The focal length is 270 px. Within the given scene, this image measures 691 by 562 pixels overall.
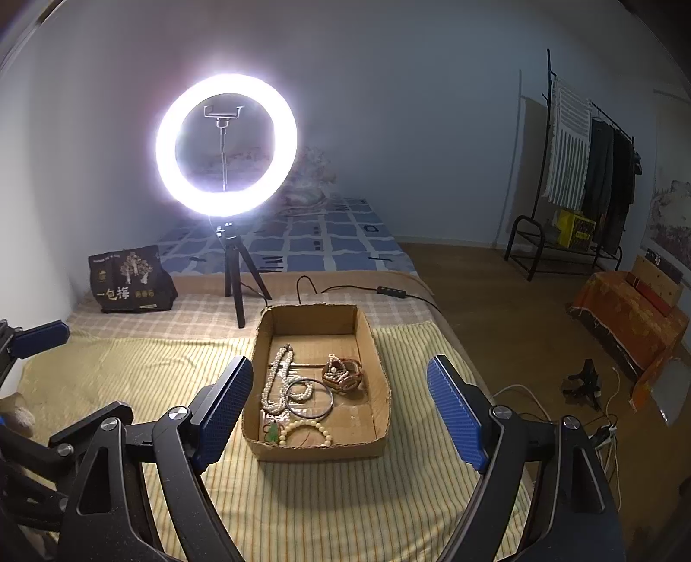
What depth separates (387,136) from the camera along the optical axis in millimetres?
1493

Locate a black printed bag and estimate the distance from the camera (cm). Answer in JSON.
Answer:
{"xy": [129, 281], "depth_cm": 47.9}

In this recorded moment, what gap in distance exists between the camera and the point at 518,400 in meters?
0.701

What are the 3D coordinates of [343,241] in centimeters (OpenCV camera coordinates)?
(1.2, -17.1, 97.3)

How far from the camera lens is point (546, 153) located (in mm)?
1229

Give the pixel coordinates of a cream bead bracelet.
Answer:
[308,432]

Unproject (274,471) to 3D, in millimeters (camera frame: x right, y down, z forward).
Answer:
(-81, 226, 262)

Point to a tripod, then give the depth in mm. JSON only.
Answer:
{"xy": [232, 261], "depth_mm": 489}

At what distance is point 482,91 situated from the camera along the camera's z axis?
1.289 meters

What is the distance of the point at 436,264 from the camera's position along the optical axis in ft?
5.246

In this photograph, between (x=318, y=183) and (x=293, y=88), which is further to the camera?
(x=293, y=88)

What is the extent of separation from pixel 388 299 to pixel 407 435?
341 mm

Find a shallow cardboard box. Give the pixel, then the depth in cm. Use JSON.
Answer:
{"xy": [380, 371], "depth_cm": 34.6}

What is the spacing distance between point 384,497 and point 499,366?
2.725ft

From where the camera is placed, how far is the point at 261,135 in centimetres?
38.6

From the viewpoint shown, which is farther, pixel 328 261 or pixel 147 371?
pixel 328 261

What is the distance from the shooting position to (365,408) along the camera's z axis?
0.346 metres

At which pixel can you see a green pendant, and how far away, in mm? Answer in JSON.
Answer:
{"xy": [271, 432], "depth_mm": 300}

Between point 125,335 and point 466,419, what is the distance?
62.2 centimetres

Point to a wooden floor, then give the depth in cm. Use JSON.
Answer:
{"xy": [496, 311], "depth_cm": 117.0}

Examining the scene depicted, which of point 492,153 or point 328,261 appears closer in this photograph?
point 328,261

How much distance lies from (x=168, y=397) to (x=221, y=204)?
34.6cm

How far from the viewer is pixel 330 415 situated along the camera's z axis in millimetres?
334
